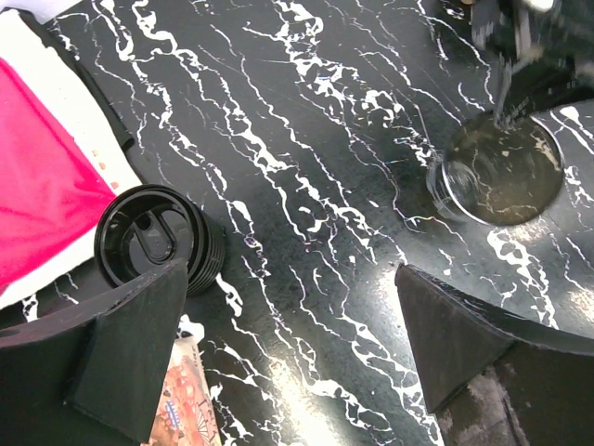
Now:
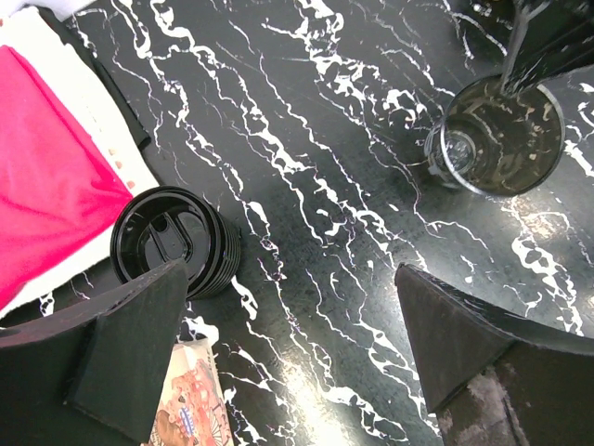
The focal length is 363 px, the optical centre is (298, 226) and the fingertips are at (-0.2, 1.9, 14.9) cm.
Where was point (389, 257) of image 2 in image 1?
[370, 252]
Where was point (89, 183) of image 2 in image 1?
[72, 184]
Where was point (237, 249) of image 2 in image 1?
[221, 247]
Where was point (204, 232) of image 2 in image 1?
[188, 230]
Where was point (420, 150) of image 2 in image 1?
[399, 148]
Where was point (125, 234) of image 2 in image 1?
[109, 232]
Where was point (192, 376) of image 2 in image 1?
[177, 372]
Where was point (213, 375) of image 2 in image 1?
[198, 372]
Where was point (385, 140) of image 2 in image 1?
[365, 139]
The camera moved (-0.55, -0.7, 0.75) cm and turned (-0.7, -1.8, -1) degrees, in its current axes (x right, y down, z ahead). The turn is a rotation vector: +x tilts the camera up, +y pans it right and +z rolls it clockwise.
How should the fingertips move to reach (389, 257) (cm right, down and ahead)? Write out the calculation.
Same point in image 1: (370, 252)
Lens distortion: small
Corrected for the turn = (370, 252) rotated by (0.7, 1.8, 1) degrees = (381, 249)
Disparity in x = 381 - 389 = -8 px, too small to triangulate
Estimated depth ≈ 34.4 cm
Right of the camera = (x - centre x) * depth / focal length = (389 - 298) * 34.4 / 363 = 8.6 cm
Down from the camera = (y - centre y) * depth / focal length = (257 - 226) * 34.4 / 363 = 2.9 cm
From the fingertips = (right, down, depth) - fingertips = (8.6, 2.9, 34.4) - (-0.2, 1.9, 14.9) = (8.8, 1.0, 19.5) cm
If I closed now, would that point be between the fingertips? no
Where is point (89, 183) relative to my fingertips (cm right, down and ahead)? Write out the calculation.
Same point in image 1: (72, 184)
Lens distortion: small
Corrected for the turn = (72, 184) rotated by (0.7, 1.8, 1) degrees = (88, 177)
Disparity in y = 177 - 183 = -6 px, too small to triangulate
Estimated depth ≈ 32.7 cm
Right of the camera ≈ -19.0 cm
Down from the camera ≈ -3.9 cm
From the fingertips = (right, down, depth) - fingertips = (-19.0, -3.9, 32.7) - (-0.2, 1.9, 14.9) = (-18.8, -5.8, 17.8) cm
If I closed now, would that point be between the fingertips? no
